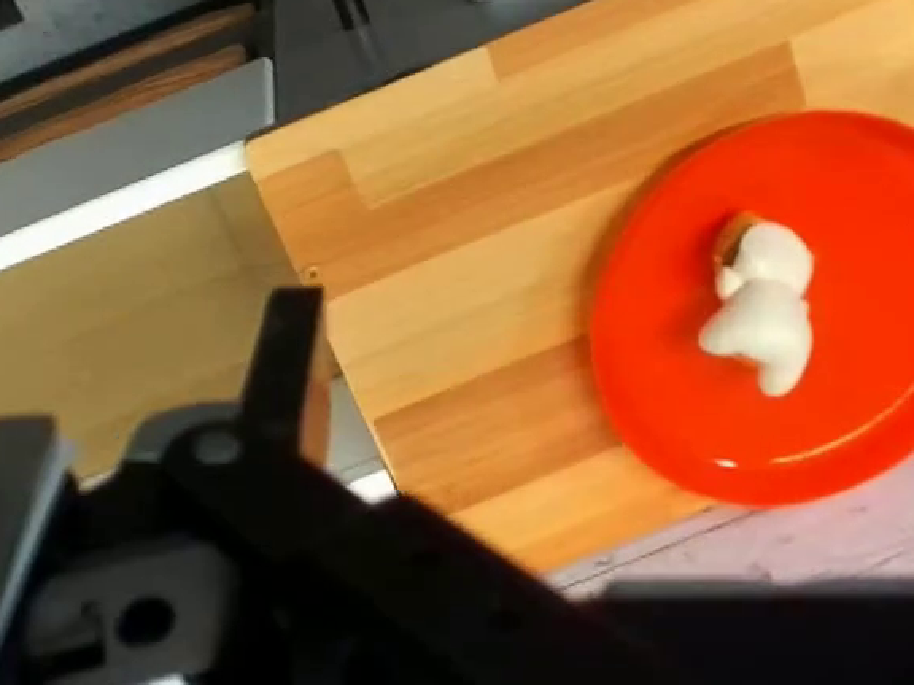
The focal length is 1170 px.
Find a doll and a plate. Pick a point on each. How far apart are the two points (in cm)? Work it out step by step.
Doll: pixel (763, 310), depth ≈ 49.6 cm
Plate: pixel (892, 263), depth ≈ 52.4 cm
Offset across the image ≈ 6.8 cm
Depth offset = 52.4 − 49.6 = 2.8 cm
Distance = √(offset across the image² + depth offset²) = √(6.8² + 2.8²) = 7.4 cm
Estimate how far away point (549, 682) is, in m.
0.077
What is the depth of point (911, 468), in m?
0.558
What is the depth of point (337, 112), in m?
0.471
